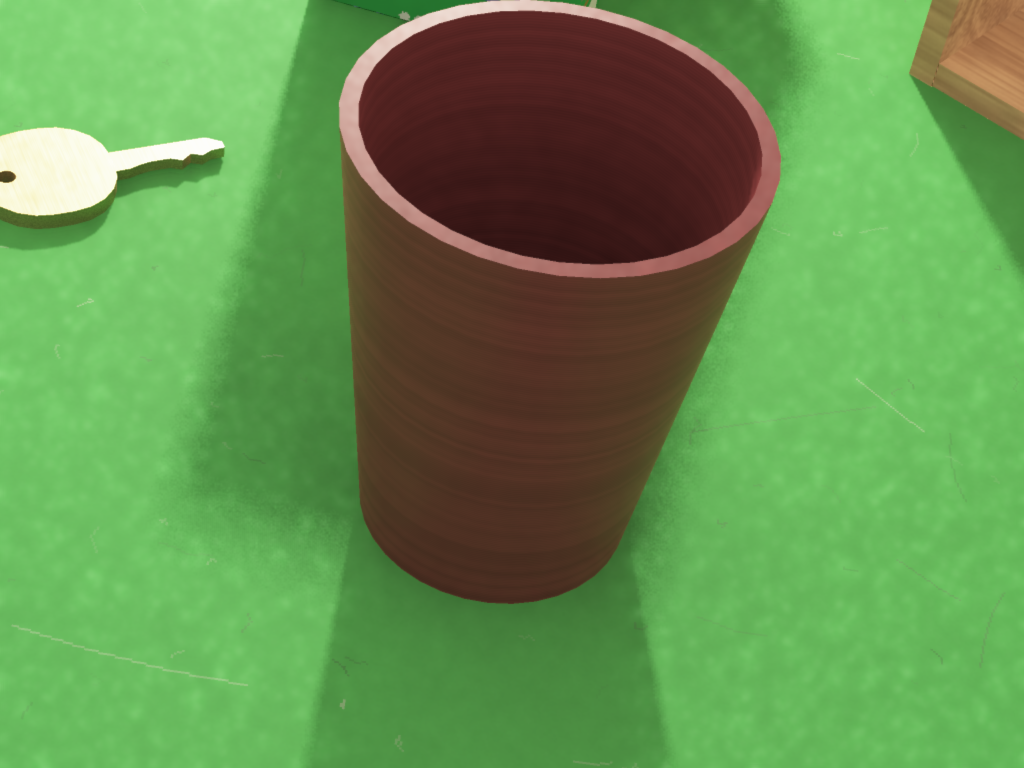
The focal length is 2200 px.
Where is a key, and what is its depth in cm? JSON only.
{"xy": [77, 173], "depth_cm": 45.2}
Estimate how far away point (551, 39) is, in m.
0.373
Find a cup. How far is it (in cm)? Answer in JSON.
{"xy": [516, 350], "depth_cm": 33.5}
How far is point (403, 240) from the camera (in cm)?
33.0
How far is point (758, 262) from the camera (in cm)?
46.6
